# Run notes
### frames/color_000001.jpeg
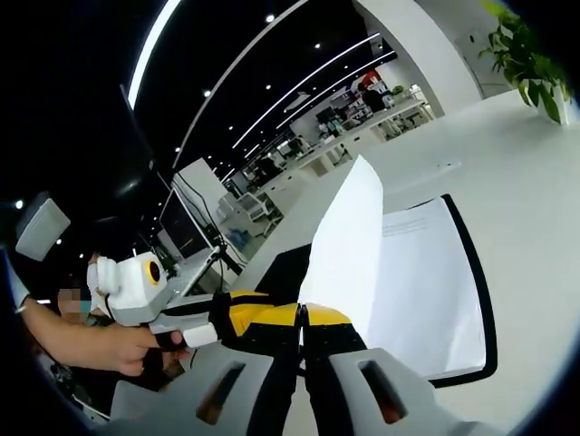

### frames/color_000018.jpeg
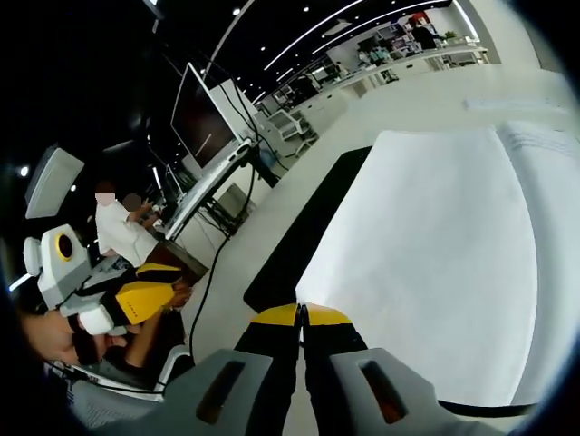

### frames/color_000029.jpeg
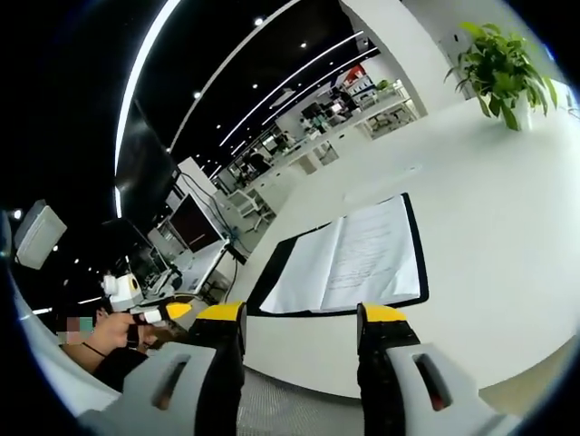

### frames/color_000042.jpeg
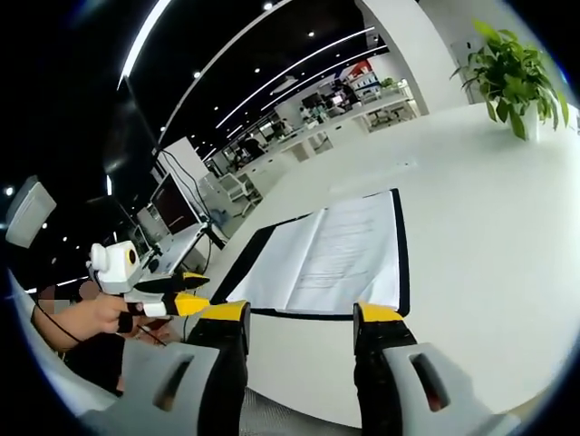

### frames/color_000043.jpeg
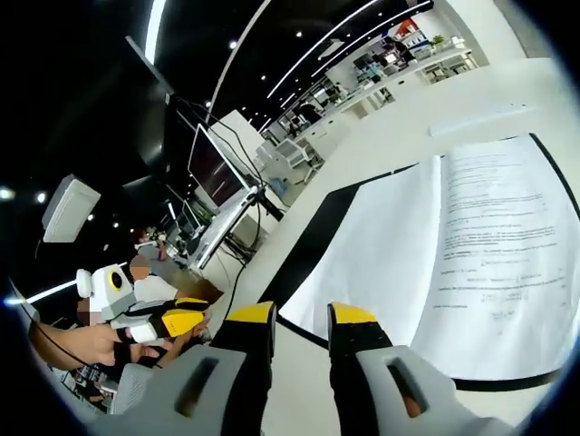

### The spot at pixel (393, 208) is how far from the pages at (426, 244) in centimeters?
~9.9cm

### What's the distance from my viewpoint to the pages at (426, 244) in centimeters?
~16.6cm

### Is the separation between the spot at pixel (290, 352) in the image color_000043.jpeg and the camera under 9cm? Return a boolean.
False

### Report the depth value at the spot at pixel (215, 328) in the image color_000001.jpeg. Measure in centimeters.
~14.8cm

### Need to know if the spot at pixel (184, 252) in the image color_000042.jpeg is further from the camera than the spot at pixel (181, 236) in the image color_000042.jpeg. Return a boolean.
False

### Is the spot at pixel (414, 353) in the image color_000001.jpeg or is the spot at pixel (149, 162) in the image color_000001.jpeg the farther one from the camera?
The spot at pixel (149, 162) in the image color_000001.jpeg

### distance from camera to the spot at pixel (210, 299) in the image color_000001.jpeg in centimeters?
~19.5cm

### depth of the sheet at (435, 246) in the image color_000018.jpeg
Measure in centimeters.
~12.1cm

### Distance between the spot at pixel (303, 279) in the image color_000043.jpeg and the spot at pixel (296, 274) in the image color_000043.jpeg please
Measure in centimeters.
~2.6cm

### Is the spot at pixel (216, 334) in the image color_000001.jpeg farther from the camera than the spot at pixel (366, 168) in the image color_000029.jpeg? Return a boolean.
False

